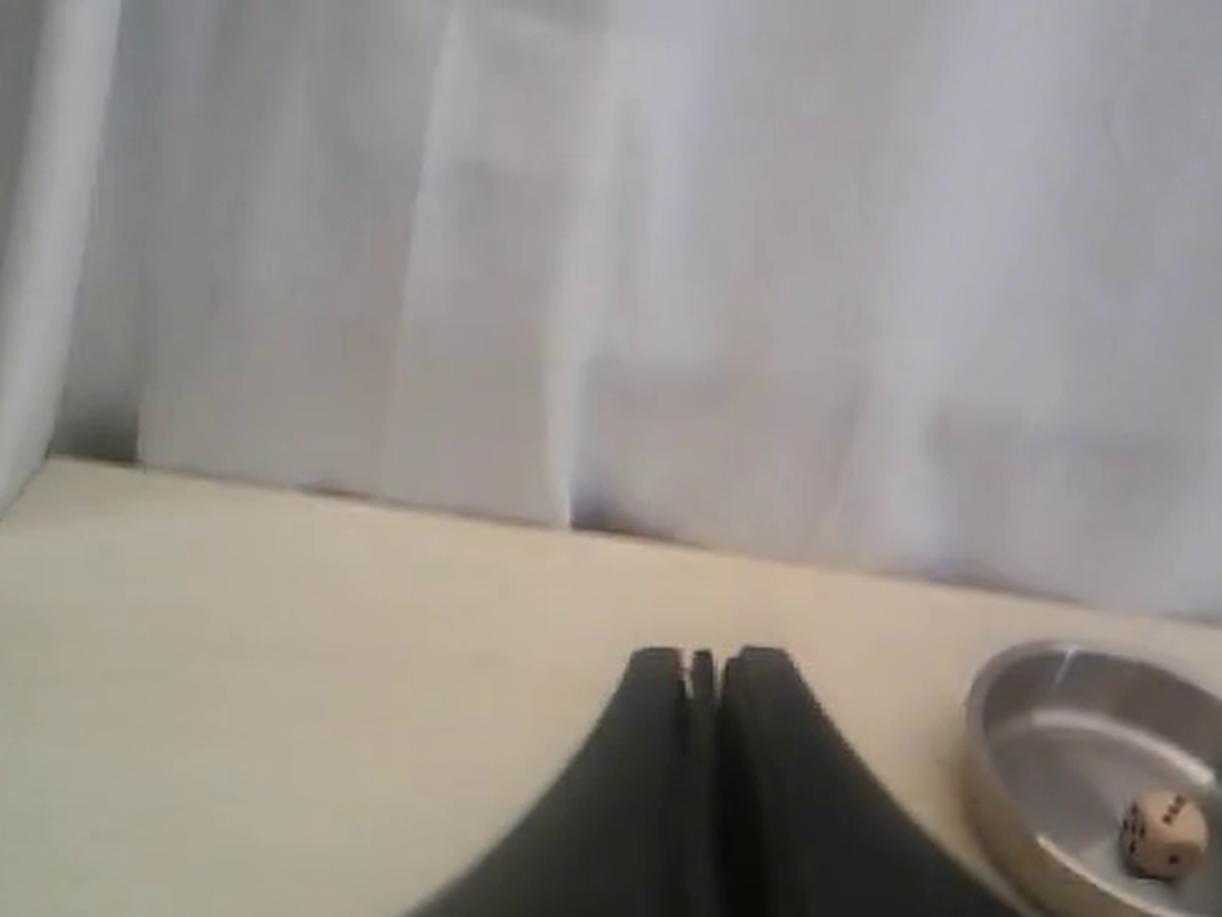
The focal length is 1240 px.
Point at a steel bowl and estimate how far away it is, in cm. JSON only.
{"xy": [1062, 701], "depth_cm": 65.4}
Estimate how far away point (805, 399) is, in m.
0.69
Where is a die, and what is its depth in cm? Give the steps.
Location: (1162, 837)
Endpoints: (1153, 879), (1175, 791)
Size in pixels = √((1175 - 1153)² + (879 - 791)²) = 91 px
Real size ≈ 4.1 cm
Distance from the camera = focal length × real size / size in pixels = 1240 × 4.1 / 91 = 55.9 cm
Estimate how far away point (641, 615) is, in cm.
67.4
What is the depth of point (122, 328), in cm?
66.0
